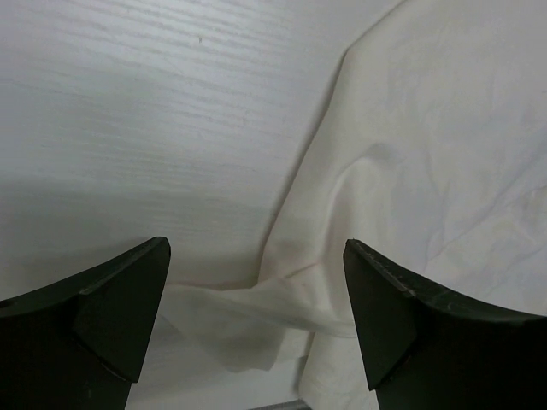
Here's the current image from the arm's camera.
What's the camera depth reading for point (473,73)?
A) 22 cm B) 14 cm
A)

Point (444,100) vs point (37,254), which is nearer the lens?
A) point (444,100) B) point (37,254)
B)

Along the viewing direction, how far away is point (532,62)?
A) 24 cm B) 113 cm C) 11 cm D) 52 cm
A)

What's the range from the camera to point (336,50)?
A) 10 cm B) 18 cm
B)

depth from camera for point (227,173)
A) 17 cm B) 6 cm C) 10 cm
A)

